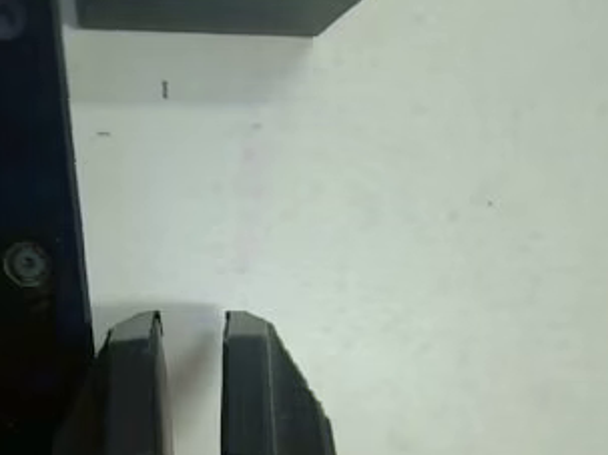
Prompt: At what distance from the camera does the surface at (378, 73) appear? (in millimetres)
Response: 142 mm

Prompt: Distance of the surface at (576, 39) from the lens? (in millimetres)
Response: 169 mm

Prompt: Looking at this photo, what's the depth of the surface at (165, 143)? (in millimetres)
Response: 118 mm

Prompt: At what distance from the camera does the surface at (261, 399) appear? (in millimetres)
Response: 83 mm

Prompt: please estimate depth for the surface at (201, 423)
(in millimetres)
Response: 113 mm

